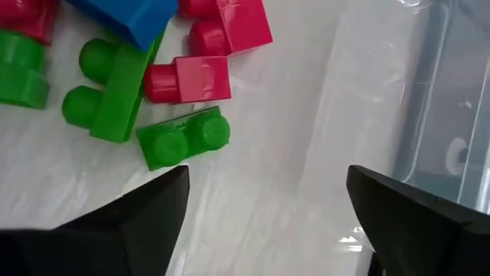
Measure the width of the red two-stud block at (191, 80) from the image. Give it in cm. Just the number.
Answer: 3
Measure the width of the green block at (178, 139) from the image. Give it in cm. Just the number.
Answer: 3
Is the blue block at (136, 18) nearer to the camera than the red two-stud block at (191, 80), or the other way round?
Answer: blue block
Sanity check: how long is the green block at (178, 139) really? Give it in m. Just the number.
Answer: 0.06
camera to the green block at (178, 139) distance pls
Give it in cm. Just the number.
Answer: 17
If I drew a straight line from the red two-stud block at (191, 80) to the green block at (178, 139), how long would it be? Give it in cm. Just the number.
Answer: 4
